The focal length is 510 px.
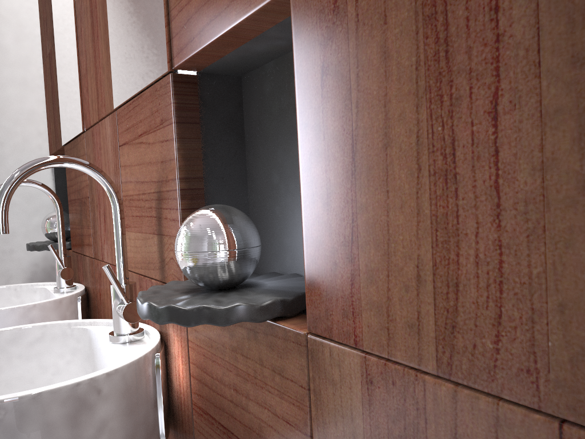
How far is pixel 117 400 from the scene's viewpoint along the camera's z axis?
0.67m

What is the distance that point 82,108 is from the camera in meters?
1.26

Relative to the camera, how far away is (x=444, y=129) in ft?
1.07

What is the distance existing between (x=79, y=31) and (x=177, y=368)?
2.91ft

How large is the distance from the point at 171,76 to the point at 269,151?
0.18 meters

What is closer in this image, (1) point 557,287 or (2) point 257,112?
(1) point 557,287

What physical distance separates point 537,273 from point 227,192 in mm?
563

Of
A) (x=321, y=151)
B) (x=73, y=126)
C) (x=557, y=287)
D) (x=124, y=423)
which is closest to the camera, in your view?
(x=557, y=287)

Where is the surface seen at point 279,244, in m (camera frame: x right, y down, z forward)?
(-0.02, 0.04, 0.74)

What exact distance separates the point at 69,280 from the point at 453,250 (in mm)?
1278

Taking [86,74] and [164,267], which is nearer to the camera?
[164,267]

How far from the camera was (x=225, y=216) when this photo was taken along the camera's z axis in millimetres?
577

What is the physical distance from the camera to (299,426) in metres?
0.50

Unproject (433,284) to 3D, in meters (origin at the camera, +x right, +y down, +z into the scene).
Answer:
(0.10, 0.04, 0.34)

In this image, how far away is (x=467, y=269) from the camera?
0.32m

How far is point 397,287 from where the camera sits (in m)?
0.37

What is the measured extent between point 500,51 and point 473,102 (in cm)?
3

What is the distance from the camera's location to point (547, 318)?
0.28m

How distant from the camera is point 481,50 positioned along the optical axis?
0.98 feet

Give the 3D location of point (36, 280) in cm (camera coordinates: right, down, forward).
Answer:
(-90, 21, 177)

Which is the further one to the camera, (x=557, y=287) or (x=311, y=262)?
(x=311, y=262)

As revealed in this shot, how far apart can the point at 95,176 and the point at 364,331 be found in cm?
58

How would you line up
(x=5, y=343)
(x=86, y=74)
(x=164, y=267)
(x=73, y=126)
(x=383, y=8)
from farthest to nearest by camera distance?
1. (x=73, y=126)
2. (x=86, y=74)
3. (x=5, y=343)
4. (x=164, y=267)
5. (x=383, y=8)
